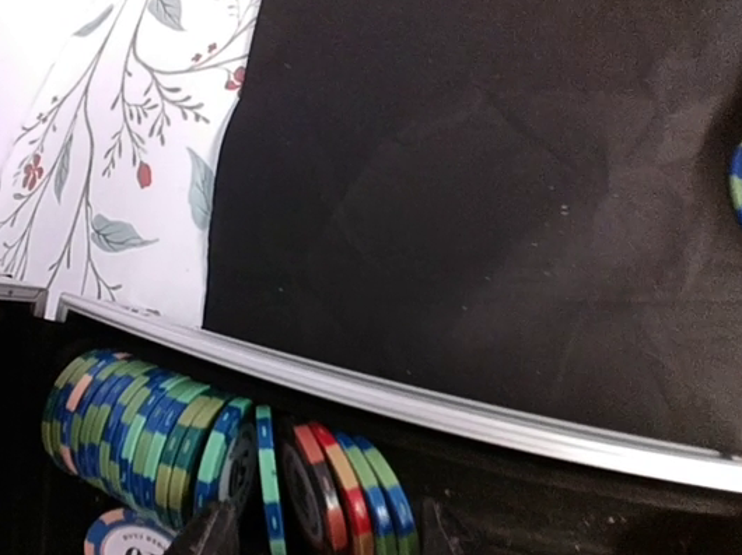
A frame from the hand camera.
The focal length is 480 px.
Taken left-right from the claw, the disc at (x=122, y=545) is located 0.064 metres left.
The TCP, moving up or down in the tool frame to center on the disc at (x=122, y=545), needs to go 0.041 metres down.
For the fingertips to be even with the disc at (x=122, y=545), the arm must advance 0.014 metres.
